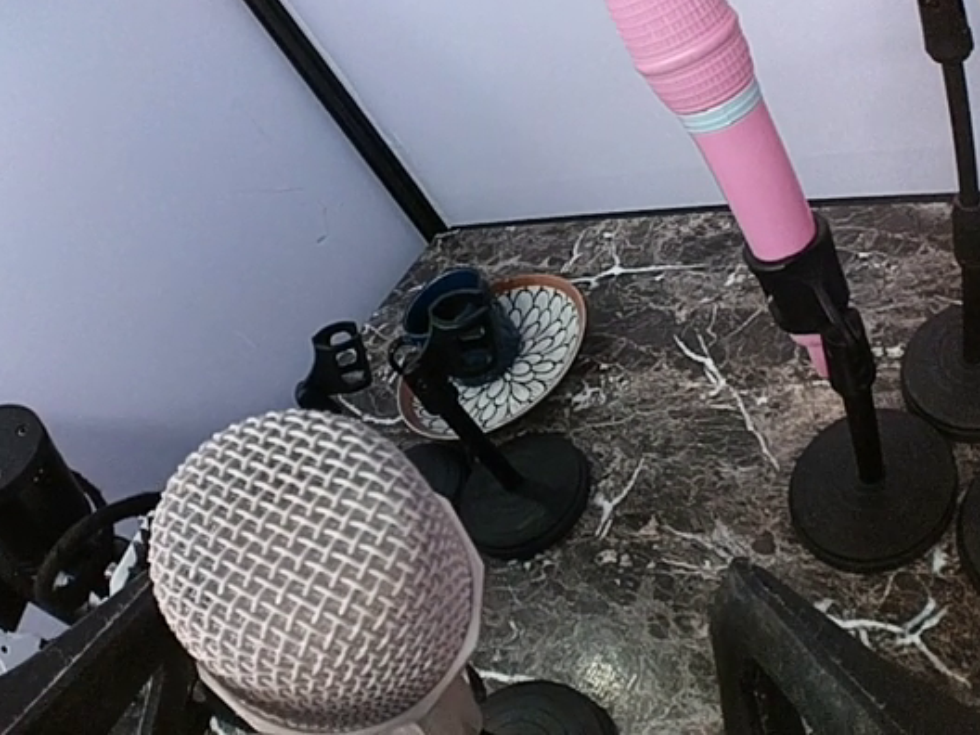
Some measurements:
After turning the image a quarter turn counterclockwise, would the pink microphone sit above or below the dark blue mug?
above
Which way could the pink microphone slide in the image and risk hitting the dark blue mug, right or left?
left
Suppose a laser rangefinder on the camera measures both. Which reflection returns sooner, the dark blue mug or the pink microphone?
the pink microphone
